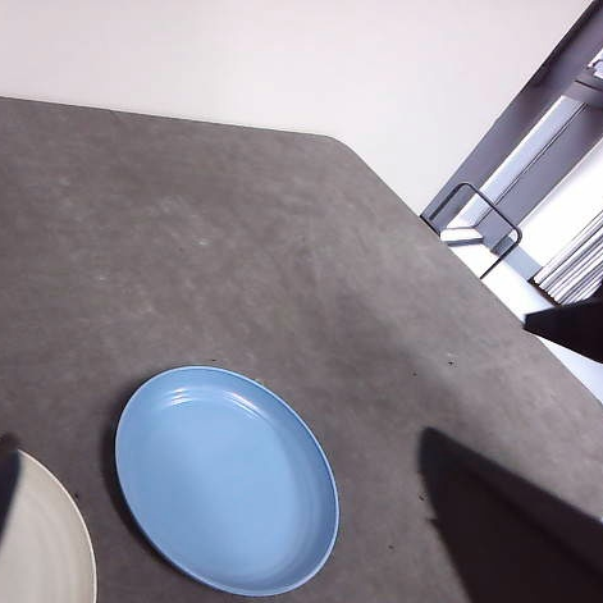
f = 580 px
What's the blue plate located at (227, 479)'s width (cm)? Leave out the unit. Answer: 19.7
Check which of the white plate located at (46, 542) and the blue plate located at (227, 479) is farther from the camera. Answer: blue plate
